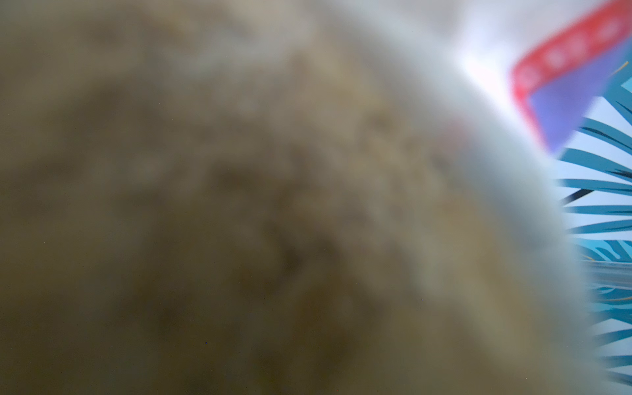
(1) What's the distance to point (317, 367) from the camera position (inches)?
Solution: Point (317, 367) sits about 2.2 in away.
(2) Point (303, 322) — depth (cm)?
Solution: The camera is 6.0 cm from point (303, 322).
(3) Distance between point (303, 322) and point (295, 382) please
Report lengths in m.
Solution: Around 0.012 m, point to point.
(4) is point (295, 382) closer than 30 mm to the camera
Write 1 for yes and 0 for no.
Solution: 0
